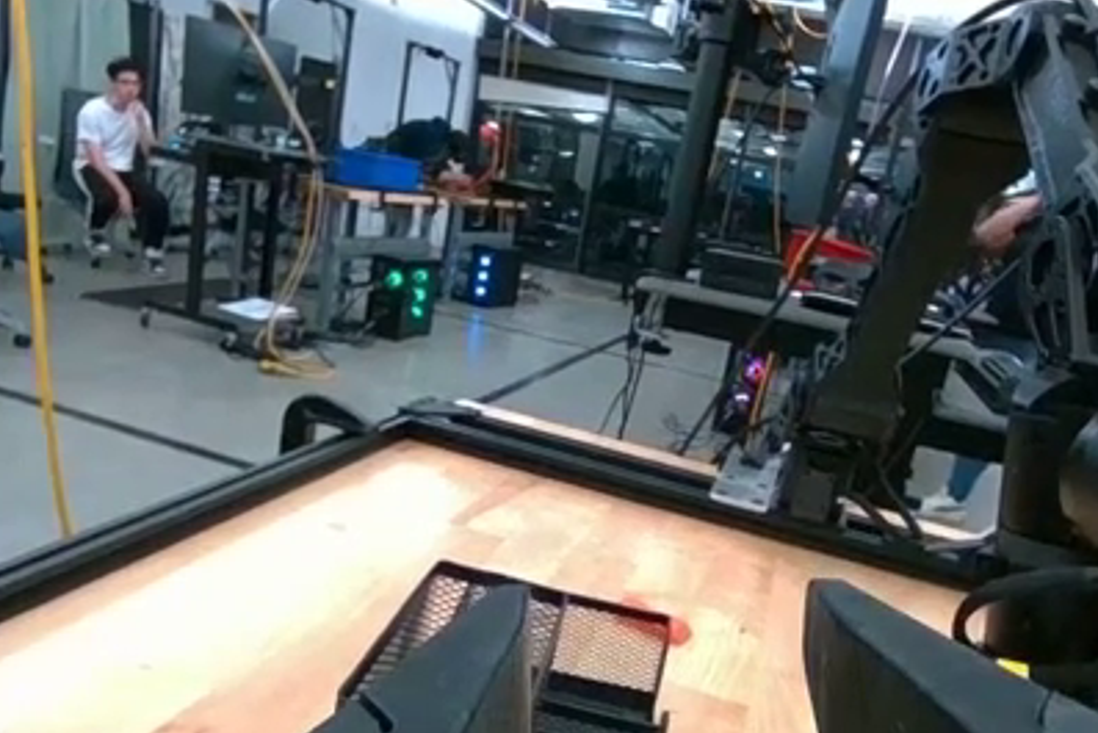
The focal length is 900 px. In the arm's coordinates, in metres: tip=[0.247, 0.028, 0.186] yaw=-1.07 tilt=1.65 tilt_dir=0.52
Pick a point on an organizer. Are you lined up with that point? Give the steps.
Organizer: pixel (598, 643)
Where the gripper would land if lowered vertically: below the picture
Error right in the picture ≈ 0.030 m
Error up in the picture ≈ 0.319 m
Picture right, in the arm's axes = (cos(yaw), sin(yaw)) = (cos(-1.07), sin(-1.07)) = (0.480, -0.877)
Picture up, in the arm's axes = (-sin(yaw), cos(yaw)) = (0.877, 0.480)
Move = error right × picture right + error up × picture up = 0.030 × (0.480, -0.877) + 0.319 × (0.877, 0.480) = (0.294, 0.127) m
Goal = tip + move = (0.247, 0.028) + (0.294, 0.127) = (0.541, 0.155) m
Distance to move = √(0.294² + 0.127²) = 0.320 m
Lined up (within 0.02 m)? 0.320 ≥ 0.02, so no
